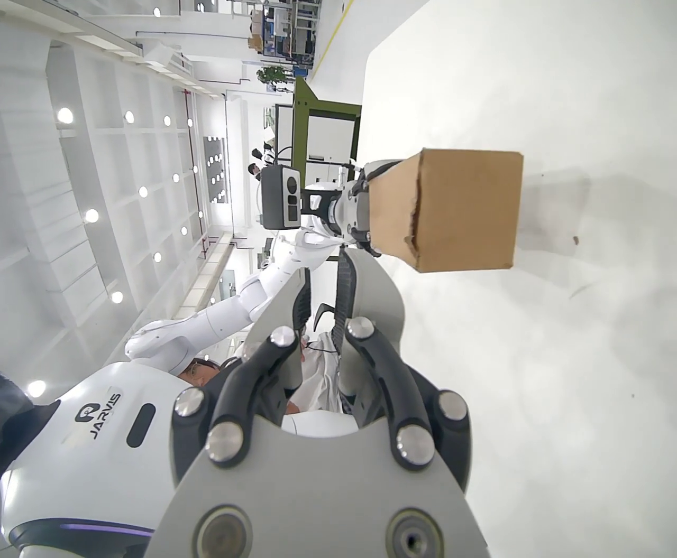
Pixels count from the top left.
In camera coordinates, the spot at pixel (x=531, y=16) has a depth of 8 in.
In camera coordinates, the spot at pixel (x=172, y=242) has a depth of 178 in.
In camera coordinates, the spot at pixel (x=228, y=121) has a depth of 178 in.
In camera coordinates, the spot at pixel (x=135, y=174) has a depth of 143 in.
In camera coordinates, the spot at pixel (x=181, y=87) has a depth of 171 in.
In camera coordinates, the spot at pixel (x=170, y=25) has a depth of 116 in.
